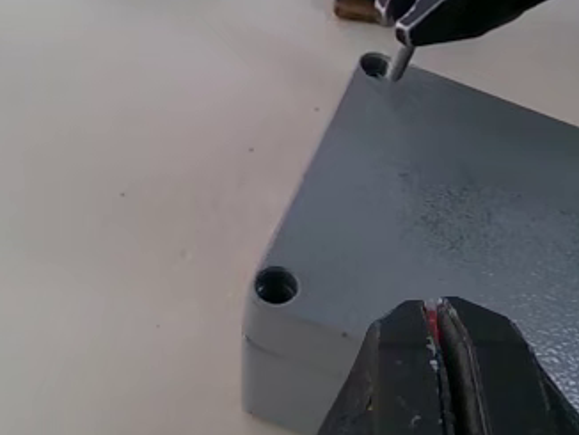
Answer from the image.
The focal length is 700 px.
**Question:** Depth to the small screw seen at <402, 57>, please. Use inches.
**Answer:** Approximately 5.4 inches.

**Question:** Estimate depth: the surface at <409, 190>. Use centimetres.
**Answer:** Estimated at 13.2 centimetres.

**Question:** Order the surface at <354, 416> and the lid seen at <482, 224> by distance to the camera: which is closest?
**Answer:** The surface at <354, 416> is closer to the camera.

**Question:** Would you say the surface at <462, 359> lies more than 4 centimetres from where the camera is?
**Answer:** Yes.

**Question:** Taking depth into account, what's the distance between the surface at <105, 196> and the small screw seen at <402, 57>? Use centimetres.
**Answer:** 8.3 centimetres

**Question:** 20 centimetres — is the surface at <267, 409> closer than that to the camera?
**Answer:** Yes.

